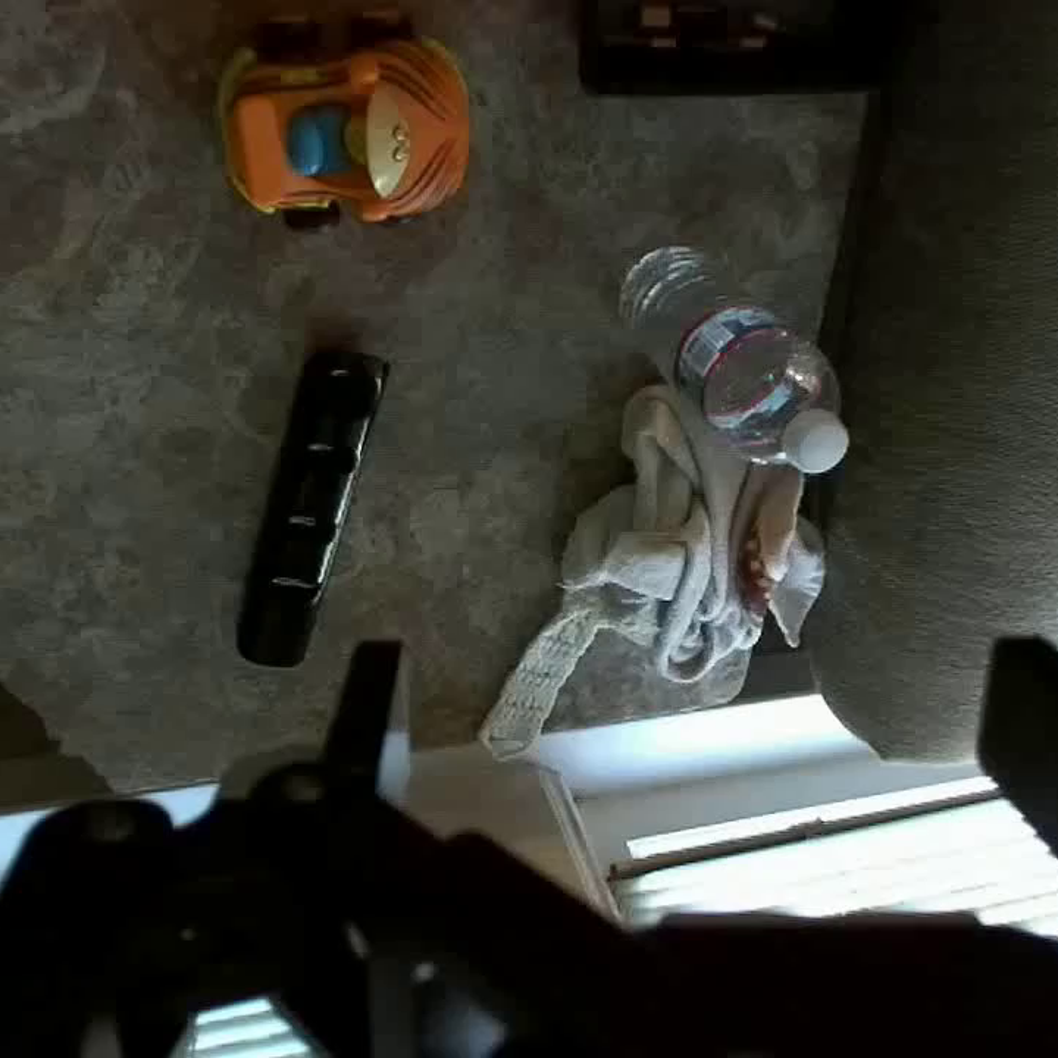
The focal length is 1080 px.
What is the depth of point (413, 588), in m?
0.72
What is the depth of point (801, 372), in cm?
50.2
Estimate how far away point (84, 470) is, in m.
0.61
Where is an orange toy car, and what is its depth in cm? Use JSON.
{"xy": [346, 127], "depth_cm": 49.2}
